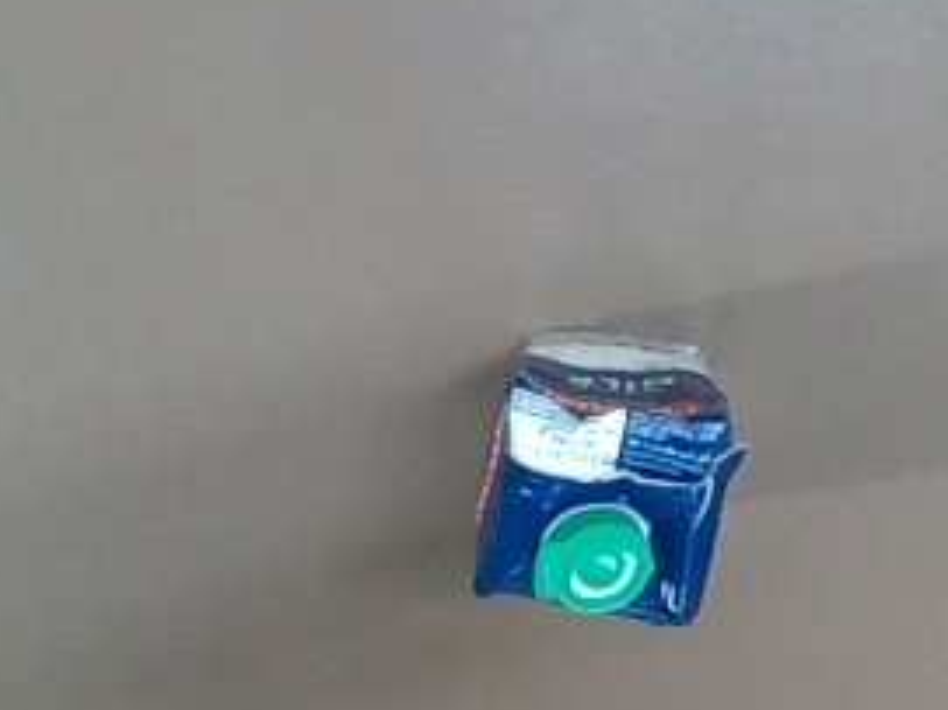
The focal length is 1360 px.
**Is the green cap's width under 5 centimetres?
A. Yes
B. No**
A

